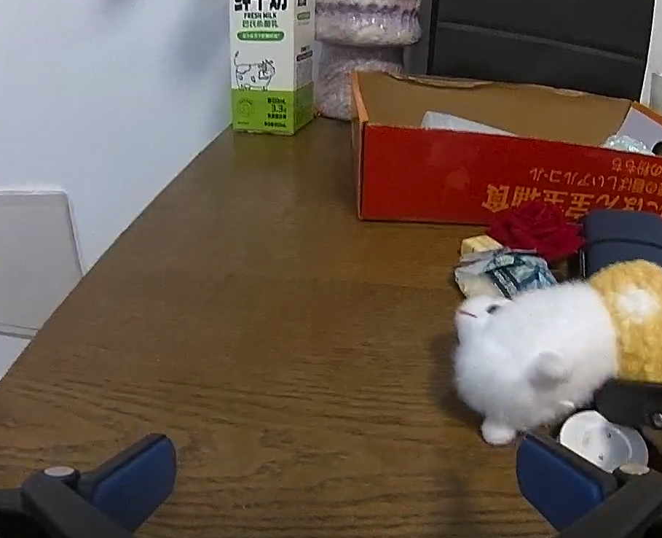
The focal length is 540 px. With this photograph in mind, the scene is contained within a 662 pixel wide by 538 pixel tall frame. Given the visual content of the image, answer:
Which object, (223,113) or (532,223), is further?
(223,113)

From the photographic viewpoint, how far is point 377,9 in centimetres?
54.6

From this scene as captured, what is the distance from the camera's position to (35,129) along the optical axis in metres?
0.801

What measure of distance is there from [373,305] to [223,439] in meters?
0.119

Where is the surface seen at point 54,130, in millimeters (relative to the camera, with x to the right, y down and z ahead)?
(-455, -234, 798)

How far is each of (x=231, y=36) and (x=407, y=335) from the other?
406 mm

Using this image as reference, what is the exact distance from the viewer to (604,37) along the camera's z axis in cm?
52.8

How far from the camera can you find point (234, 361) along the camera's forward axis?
0.252 metres

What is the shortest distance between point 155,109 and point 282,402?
2.164ft

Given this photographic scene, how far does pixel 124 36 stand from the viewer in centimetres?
71.3

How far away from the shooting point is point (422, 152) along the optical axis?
35.2 cm

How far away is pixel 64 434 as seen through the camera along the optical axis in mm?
205

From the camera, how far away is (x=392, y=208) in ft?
1.238

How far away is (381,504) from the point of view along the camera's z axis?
0.600 feet

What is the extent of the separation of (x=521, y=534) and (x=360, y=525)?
0.191 feet

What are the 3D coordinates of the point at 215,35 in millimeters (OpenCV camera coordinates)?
(-161, -328, 702)

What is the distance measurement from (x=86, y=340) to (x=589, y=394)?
0.239m

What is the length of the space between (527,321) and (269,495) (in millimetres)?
116

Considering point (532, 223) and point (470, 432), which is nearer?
point (470, 432)

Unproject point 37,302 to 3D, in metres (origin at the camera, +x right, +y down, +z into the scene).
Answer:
(-0.585, 0.059, 0.973)

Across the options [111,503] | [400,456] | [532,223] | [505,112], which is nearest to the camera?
[111,503]

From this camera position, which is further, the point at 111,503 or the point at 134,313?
the point at 134,313

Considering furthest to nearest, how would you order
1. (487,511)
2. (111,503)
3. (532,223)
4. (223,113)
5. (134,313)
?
(223,113)
(532,223)
(134,313)
(487,511)
(111,503)
